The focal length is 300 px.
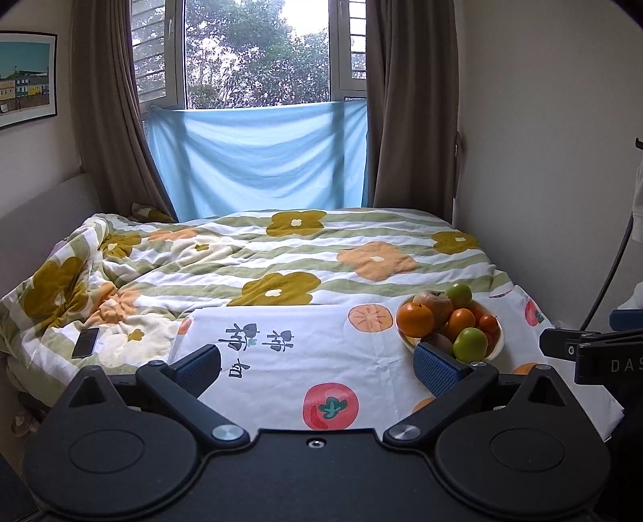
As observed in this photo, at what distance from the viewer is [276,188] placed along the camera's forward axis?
1713mm

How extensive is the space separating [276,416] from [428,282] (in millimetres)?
755

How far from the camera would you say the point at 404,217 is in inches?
55.74

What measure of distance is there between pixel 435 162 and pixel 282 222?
936mm

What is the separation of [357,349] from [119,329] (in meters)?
0.76

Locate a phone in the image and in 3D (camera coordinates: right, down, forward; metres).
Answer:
(85, 342), at (-0.706, 0.195, 0.705)

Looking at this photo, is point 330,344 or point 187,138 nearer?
point 330,344

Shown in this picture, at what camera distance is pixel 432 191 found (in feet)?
5.26

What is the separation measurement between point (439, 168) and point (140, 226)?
1667 mm

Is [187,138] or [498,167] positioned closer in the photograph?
[498,167]

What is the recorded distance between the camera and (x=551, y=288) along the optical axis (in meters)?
0.87

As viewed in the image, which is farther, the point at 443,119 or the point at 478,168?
the point at 443,119

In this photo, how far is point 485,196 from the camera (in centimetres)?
126.4

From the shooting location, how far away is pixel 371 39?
1.17 metres

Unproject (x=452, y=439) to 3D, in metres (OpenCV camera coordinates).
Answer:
(0.031, 0.037, 0.056)

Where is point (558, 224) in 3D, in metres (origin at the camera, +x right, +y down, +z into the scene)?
(0.880, -0.198, 0.807)

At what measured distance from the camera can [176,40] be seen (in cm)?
117.6

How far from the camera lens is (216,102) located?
143.8cm
